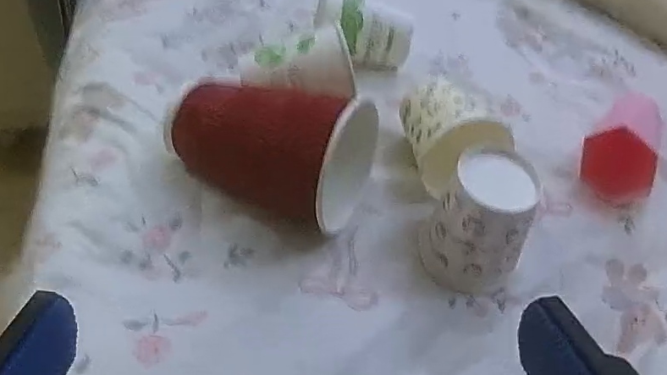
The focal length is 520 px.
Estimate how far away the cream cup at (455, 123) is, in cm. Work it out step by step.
Physical span ~ 5.6 cm
Endpoints: (411, 154), (481, 106)
Span in the image = sqrt((481 - 411)**2 + (154 - 106)**2) = 85 px
Depth = focal length * physical span / span in the image = 520 * 5.6 / 85 = 34.3 cm
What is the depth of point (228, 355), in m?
0.259
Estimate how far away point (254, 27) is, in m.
0.502
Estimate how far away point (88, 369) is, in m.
0.237
